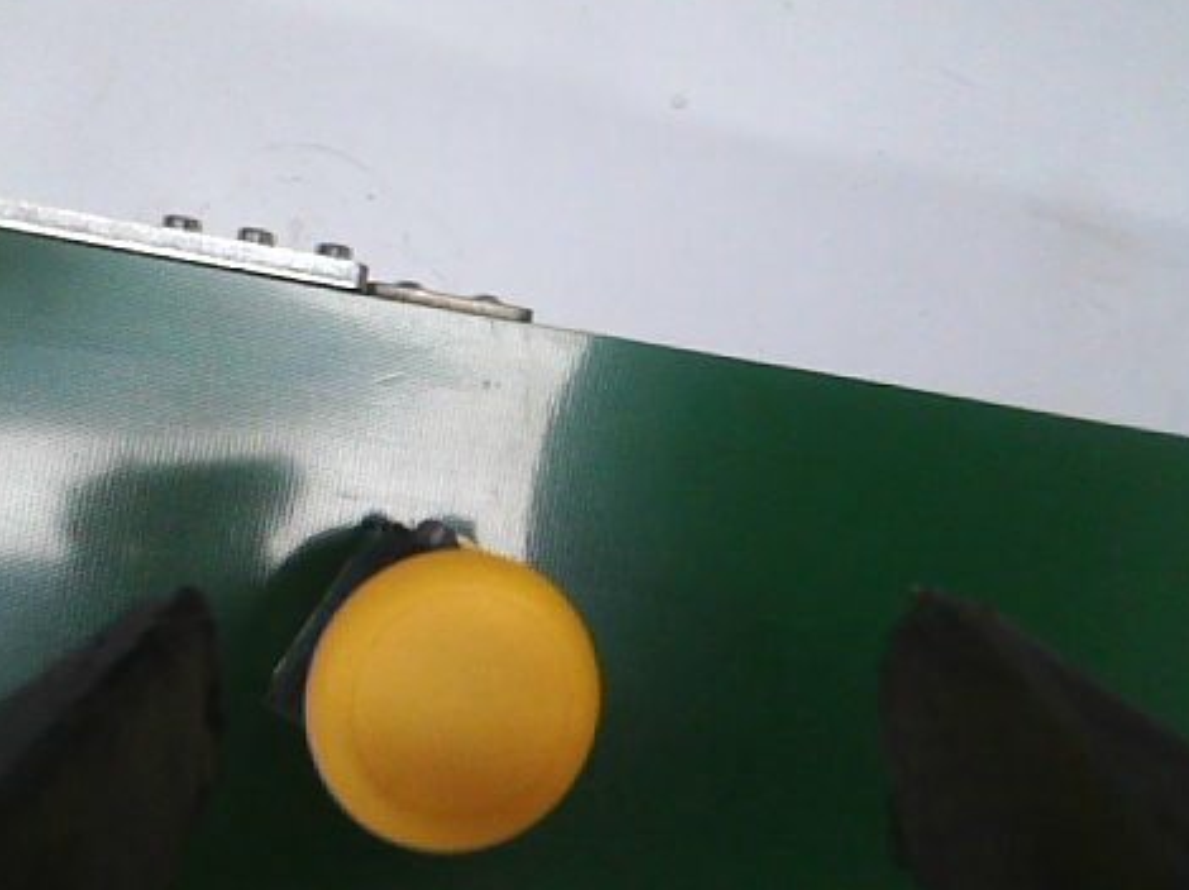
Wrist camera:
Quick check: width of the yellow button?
Around 3.9 centimetres.
